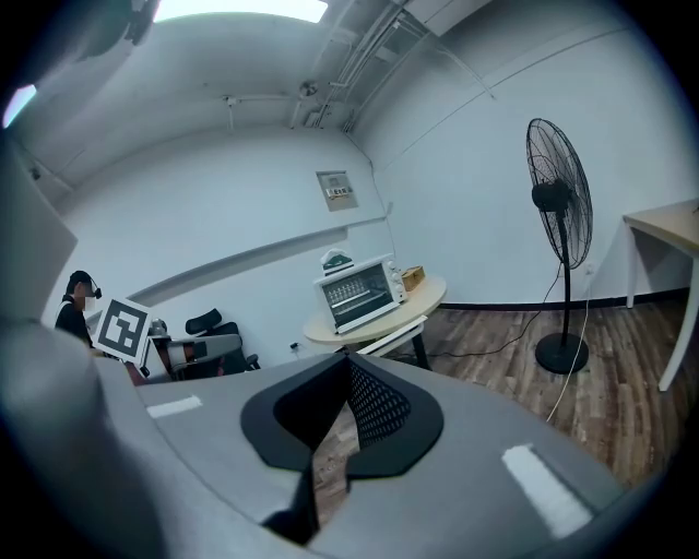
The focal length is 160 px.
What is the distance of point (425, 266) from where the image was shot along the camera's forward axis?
2.036 meters

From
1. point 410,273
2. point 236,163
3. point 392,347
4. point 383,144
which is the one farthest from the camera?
point 383,144

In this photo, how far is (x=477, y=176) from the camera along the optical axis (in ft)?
3.936

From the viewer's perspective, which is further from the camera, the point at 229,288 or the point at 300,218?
the point at 300,218

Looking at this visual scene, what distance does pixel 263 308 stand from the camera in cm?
150.4

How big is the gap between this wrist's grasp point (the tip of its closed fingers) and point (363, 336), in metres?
0.582

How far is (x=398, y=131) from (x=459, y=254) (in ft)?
5.538

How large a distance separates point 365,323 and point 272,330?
1184 mm

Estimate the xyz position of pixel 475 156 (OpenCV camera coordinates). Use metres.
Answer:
(1.187, -1.105, 1.136)

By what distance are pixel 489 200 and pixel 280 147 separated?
233.1cm

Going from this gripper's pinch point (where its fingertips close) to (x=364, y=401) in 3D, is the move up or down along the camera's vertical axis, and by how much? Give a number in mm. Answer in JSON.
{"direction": "down", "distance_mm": 22}

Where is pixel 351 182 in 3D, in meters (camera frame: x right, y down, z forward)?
(0.016, -1.211, 2.044)

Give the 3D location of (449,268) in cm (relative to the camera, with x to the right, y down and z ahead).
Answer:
(116.9, -6.4, 177.2)

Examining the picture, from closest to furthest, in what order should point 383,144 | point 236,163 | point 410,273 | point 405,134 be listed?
point 410,273, point 236,163, point 405,134, point 383,144

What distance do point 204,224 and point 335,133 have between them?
215.5 cm

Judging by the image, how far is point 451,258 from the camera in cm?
171.7

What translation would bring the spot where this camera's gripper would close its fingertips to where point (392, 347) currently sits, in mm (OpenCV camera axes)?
(164, 221, 462)

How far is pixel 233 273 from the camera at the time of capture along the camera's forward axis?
139.4 centimetres

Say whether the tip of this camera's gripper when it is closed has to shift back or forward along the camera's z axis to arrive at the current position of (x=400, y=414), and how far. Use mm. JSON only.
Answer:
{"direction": "back", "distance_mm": 49}

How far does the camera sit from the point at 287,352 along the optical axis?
61.63 inches

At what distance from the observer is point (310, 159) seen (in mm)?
1789

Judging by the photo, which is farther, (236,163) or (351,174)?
(351,174)

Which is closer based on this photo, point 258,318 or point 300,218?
point 258,318

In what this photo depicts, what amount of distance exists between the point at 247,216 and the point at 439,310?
2.511m

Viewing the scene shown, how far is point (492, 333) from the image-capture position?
46.73 inches

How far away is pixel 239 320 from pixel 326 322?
1.006 metres

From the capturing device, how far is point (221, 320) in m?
1.259
